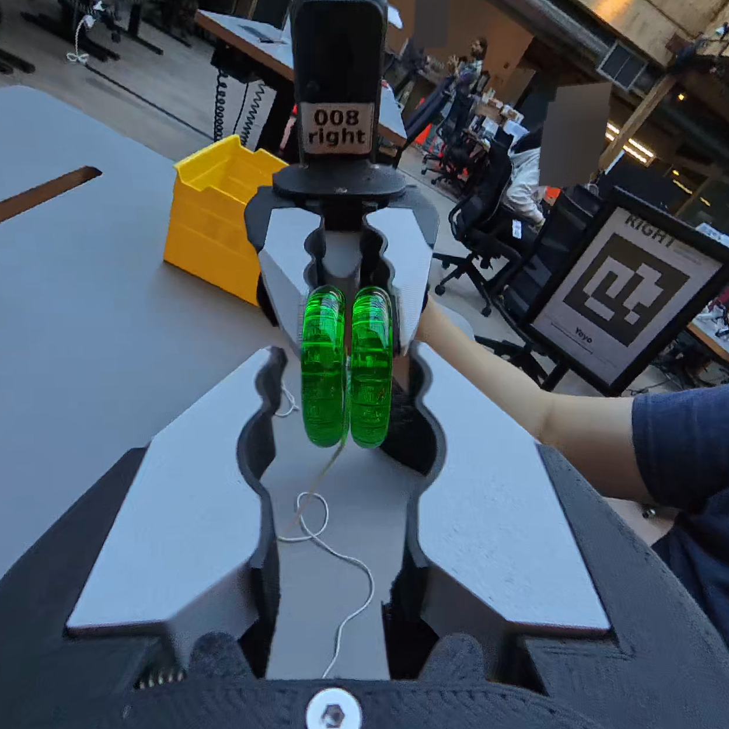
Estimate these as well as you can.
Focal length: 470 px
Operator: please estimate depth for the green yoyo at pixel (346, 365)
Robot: About 15 cm
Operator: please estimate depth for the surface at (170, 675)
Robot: About 6 cm
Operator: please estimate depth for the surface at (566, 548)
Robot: About 7 cm
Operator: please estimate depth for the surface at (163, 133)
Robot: About 306 cm
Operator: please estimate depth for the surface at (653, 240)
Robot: About 85 cm
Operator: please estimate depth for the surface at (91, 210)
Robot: About 51 cm
